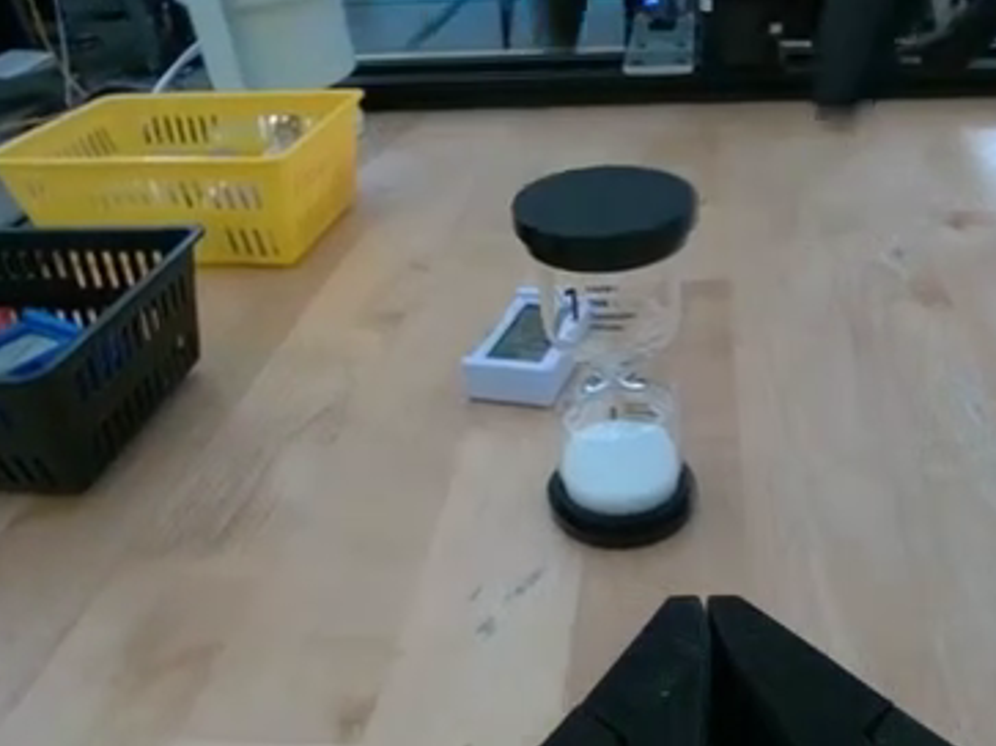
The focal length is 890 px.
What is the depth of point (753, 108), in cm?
61.0
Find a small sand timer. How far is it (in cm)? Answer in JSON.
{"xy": [605, 215], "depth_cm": 21.4}
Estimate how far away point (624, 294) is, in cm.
22.1
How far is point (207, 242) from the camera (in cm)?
42.8
